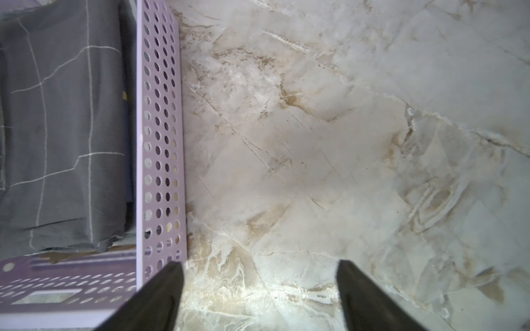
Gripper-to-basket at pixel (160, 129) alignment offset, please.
Left by 105 mm, up by 33 mm
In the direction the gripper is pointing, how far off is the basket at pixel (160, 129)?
~123 mm
